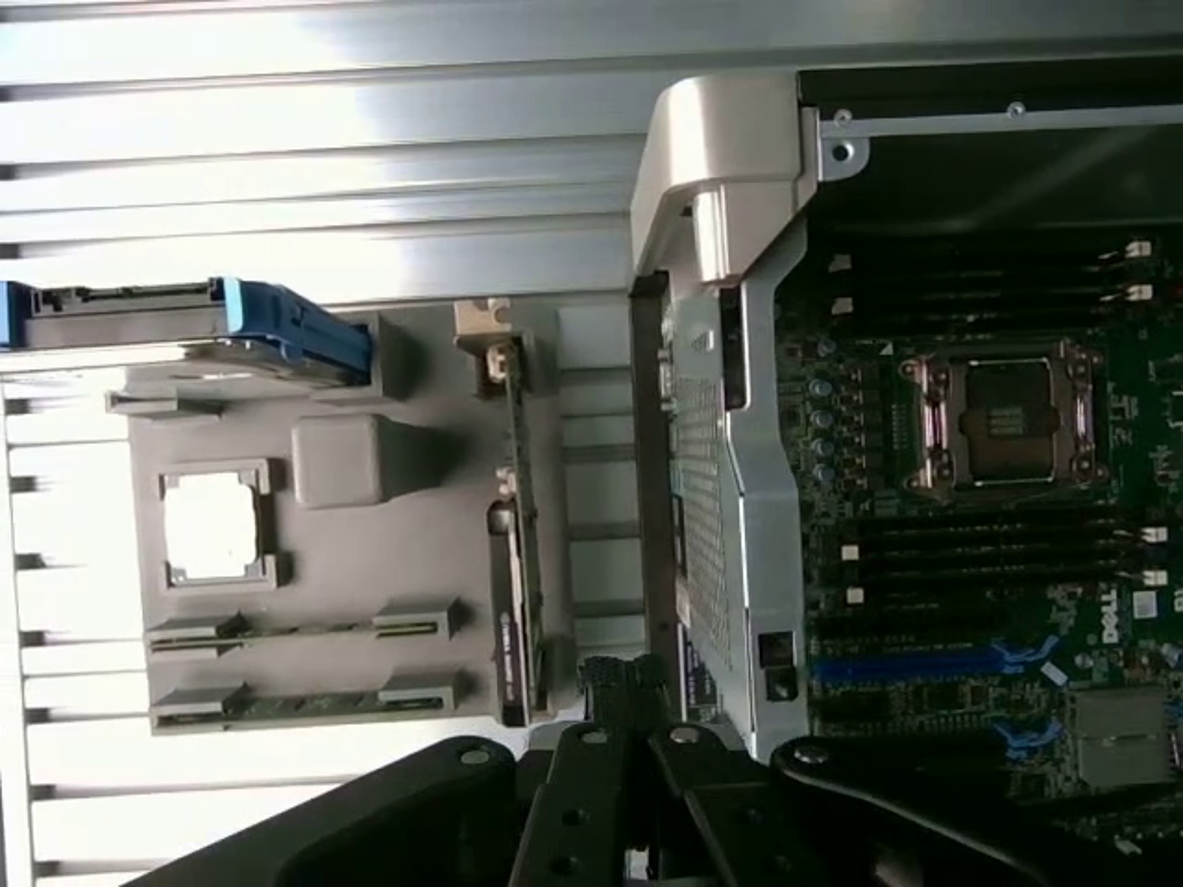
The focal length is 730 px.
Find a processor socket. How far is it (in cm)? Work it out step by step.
Location: (1004, 414)
Edges: (922, 425), (1091, 412)
Size in the image = √((1091 − 922)² + (425 − 412)²) = 169 px
Physical size ≈ 8.5 cm
Depth = focal length × physical size / size in the image = 730 × 8.5 / 169 = 36.7 cm
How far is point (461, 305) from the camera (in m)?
0.246
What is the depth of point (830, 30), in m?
0.369
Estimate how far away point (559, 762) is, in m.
0.099
